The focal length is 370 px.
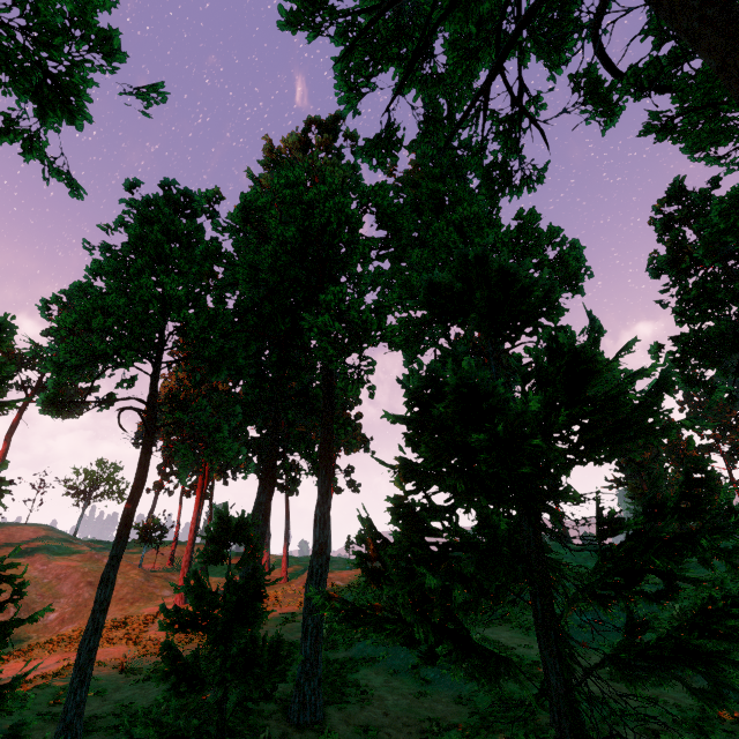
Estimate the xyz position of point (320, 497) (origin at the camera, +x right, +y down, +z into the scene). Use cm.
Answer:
(-193, 502, 1452)

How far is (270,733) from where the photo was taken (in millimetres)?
10680

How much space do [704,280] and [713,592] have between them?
21.1 meters

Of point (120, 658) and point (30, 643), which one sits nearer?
point (120, 658)

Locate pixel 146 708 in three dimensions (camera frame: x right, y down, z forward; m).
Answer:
(-8.85, 13.43, 14.64)

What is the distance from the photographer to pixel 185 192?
66.5 ft

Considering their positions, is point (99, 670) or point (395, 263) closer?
point (395, 263)

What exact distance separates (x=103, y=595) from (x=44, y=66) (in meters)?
16.0

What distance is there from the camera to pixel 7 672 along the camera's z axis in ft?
66.5

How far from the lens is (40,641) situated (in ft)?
88.5

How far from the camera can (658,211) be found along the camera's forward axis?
910 inches

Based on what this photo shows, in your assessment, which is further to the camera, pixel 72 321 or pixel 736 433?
pixel 736 433

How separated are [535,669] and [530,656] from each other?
171 centimetres

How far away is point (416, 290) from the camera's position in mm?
13258

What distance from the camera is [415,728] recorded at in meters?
11.6

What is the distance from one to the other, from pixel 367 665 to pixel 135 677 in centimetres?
1150

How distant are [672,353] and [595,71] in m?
15.0

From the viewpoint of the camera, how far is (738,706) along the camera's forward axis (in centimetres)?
1305

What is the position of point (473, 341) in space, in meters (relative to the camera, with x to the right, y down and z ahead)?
(12.74, -3.45, 45.03)

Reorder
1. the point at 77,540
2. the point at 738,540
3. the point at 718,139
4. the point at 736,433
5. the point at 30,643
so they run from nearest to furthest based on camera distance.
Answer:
the point at 738,540, the point at 718,139, the point at 30,643, the point at 77,540, the point at 736,433

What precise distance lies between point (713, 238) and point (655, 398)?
10.0m

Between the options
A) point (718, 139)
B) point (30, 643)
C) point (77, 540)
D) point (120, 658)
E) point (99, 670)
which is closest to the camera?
point (718, 139)

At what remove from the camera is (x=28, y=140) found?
8.77 metres
